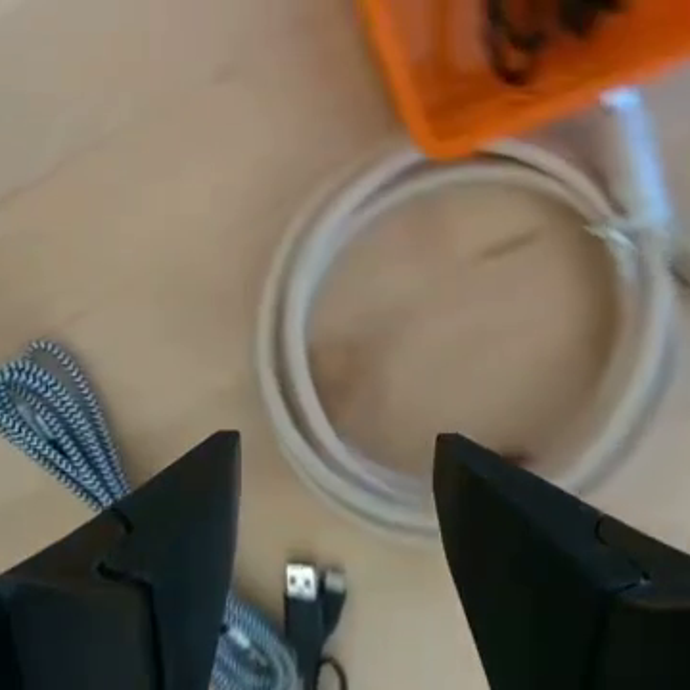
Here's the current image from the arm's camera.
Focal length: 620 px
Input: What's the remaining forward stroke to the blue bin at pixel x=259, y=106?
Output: I can't spot any blue bin.
Input: Point to the orange bin, then give the depth in centimeters.
Output: x=560, y=56, 19.2 centimetres
